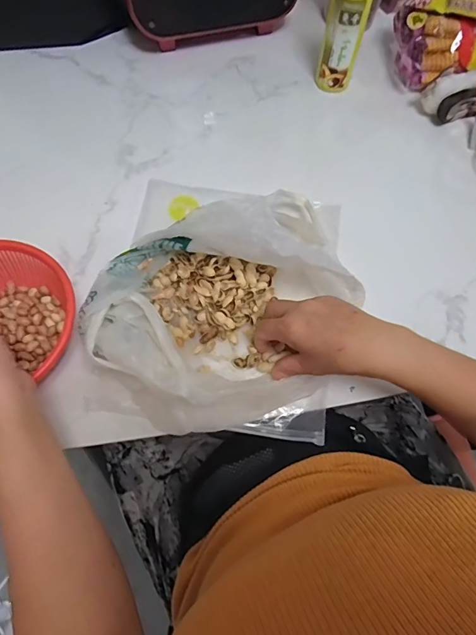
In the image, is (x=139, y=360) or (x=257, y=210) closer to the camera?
(x=139, y=360)

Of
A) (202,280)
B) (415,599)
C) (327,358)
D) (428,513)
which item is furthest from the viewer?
(202,280)

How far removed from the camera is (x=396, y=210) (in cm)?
59.4

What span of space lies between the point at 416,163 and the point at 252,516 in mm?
510

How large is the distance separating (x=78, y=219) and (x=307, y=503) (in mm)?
421

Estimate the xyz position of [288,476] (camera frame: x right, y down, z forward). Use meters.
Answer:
(0.048, 0.150, 0.390)

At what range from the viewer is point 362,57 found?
2.089 ft

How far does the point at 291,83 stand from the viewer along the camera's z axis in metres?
0.624

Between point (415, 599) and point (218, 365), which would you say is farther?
point (218, 365)

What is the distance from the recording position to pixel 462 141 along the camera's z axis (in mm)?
586

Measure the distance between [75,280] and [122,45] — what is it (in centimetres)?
42.7

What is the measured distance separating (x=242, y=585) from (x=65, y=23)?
2.516ft

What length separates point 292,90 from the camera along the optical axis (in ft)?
2.042

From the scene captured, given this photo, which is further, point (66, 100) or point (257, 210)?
point (66, 100)

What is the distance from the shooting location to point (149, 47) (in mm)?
663

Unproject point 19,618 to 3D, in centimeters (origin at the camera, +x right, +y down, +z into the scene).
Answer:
(-14.9, 20.4, 28.0)

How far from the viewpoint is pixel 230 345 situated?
1.480 ft

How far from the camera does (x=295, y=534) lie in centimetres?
28.9

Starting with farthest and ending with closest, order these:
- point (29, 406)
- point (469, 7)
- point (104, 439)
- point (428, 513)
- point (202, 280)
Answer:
point (469, 7) → point (202, 280) → point (104, 439) → point (29, 406) → point (428, 513)

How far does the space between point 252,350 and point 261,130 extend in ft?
1.139

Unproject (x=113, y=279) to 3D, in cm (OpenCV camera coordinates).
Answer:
(-13.2, -4.1, 43.8)

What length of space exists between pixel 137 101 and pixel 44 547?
1.901 feet

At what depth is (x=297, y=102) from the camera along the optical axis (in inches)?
24.48
